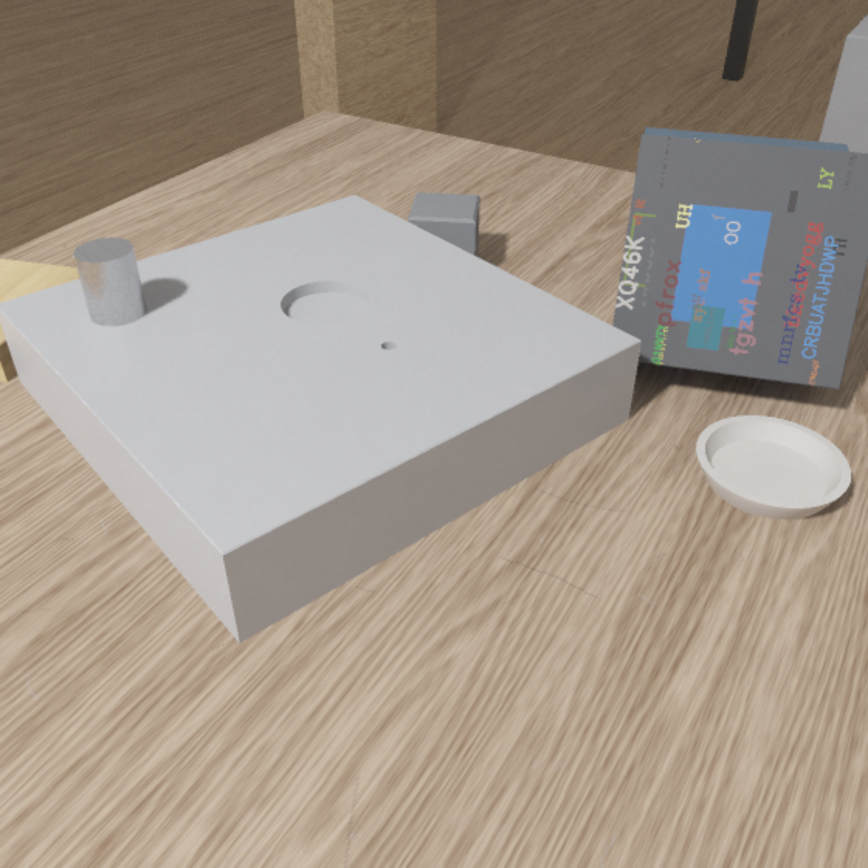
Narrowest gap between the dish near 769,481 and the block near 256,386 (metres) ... 0.032
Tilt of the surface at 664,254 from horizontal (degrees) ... 66
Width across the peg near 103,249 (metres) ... 0.022
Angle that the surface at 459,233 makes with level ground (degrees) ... 90
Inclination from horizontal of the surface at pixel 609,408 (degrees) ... 90
